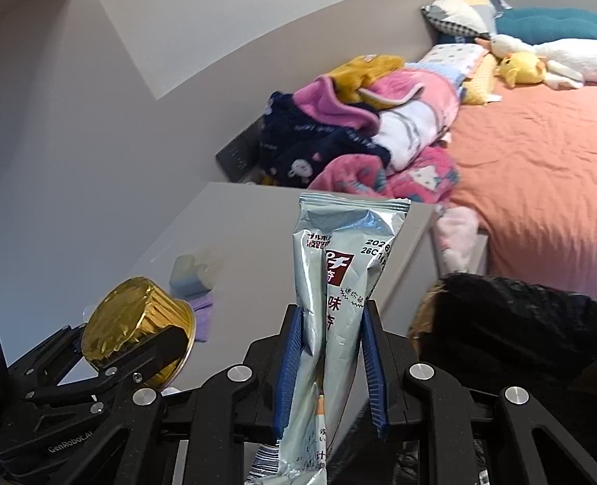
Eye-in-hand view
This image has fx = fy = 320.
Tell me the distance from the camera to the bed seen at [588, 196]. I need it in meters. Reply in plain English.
Estimated at 0.500 metres.
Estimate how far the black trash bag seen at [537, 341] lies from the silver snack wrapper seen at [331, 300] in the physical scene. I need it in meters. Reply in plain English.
~0.368 metres
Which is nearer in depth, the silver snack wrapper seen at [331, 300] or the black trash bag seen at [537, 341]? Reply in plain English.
Should be the silver snack wrapper.
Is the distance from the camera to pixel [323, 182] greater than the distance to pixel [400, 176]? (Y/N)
N
